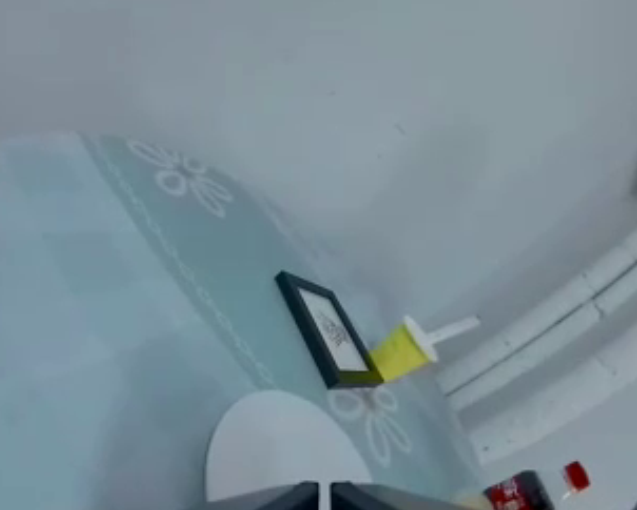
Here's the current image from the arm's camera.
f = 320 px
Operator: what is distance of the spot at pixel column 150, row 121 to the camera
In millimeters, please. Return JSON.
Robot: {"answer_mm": 645}
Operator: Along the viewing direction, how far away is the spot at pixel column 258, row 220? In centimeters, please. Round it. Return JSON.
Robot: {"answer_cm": 48}
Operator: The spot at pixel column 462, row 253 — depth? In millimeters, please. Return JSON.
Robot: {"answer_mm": 886}
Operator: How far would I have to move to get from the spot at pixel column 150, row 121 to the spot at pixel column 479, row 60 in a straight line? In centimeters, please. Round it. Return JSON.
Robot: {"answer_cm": 73}
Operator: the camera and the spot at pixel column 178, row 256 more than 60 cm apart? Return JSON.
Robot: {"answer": false}
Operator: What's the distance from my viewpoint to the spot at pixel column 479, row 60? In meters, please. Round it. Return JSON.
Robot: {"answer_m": 0.66}
